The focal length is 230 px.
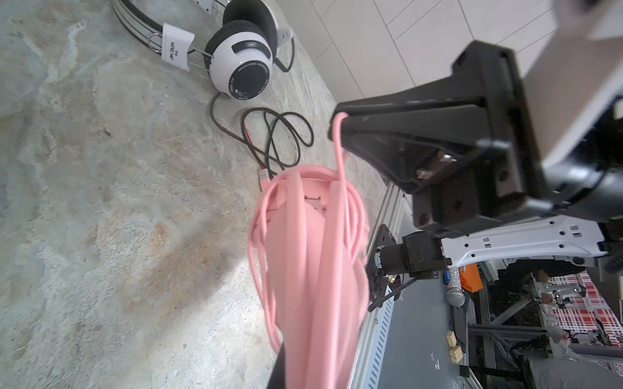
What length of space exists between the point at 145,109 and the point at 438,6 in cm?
61.5

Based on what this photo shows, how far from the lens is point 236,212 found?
12.91 inches

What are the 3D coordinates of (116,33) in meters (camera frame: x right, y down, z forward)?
(-0.249, -0.192, 0.287)

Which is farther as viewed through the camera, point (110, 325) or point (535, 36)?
point (535, 36)

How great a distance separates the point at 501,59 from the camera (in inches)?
5.45

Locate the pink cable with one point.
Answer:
[340,150]

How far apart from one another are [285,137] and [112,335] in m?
0.367

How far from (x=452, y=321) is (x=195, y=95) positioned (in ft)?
3.031

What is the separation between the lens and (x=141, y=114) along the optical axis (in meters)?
0.277

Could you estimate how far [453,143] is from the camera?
0.125 metres

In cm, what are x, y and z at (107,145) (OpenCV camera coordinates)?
(-22.6, -5.1, 24.2)

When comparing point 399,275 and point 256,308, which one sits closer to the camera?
point 256,308

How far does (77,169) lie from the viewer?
21.8 cm

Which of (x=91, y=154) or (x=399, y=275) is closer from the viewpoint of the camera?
(x=91, y=154)

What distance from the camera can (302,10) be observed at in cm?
63.3

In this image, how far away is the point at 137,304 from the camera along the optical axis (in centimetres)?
21.7

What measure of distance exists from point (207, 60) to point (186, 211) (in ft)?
0.654

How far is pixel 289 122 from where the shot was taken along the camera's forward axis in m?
0.479
